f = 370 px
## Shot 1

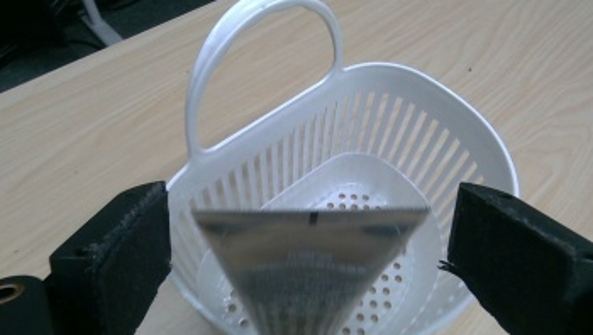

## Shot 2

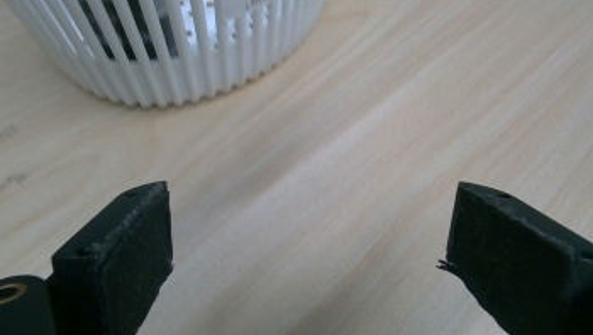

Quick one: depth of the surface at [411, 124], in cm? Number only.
17.5

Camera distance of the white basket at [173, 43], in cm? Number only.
13.9

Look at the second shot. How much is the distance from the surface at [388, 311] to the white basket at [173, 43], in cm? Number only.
12.8

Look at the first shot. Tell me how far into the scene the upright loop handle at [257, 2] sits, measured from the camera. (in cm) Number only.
13.3

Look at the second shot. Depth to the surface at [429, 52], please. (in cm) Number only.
20.1

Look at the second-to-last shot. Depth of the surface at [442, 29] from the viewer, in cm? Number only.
40.6

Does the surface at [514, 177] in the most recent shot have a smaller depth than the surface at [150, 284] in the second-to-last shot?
Nope.

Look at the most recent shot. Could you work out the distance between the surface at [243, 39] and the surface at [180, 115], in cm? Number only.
4.7

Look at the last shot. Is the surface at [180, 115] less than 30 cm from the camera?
Yep.

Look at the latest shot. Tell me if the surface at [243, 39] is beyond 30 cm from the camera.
Nope.

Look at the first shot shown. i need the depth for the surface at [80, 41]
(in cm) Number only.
143.0

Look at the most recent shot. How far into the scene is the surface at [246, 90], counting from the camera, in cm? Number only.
17.9

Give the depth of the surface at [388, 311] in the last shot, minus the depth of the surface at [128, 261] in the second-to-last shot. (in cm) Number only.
6.0

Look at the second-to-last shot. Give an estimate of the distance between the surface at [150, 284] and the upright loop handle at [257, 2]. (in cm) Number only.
10.2

